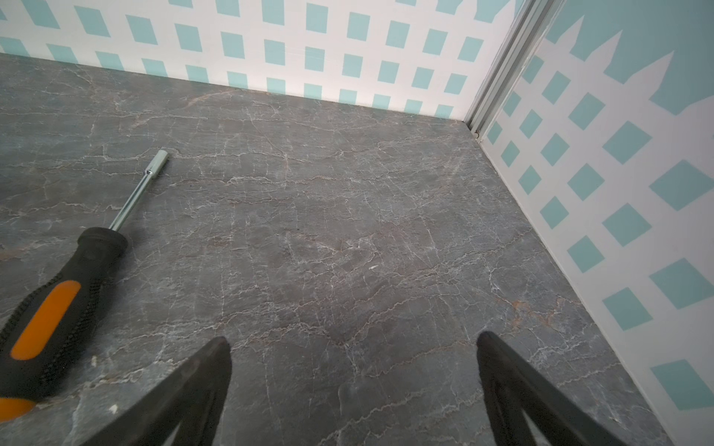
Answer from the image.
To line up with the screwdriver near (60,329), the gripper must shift left.
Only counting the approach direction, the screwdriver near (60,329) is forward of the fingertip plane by 3 centimeters.
